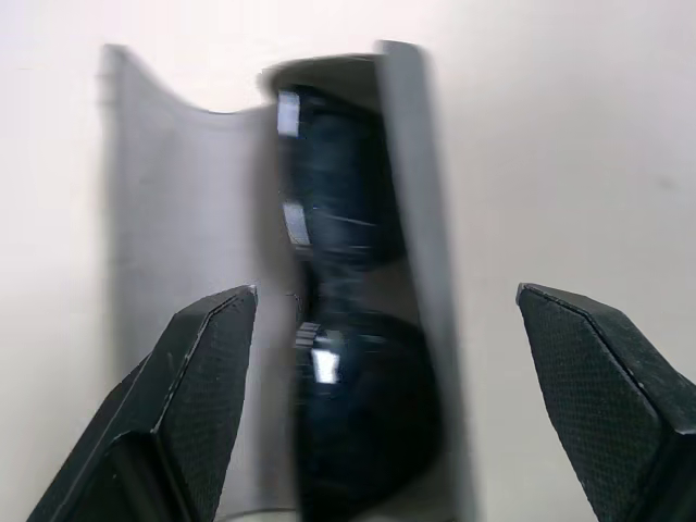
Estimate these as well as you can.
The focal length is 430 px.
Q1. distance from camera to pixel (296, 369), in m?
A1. 0.107 metres

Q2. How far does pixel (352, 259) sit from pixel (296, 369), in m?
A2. 0.032 metres

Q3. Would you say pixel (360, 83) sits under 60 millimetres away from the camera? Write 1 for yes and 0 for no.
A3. 0

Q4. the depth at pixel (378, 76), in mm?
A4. 125 millimetres

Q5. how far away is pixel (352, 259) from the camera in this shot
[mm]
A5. 117 millimetres

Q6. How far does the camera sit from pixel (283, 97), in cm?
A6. 13.0 centimetres

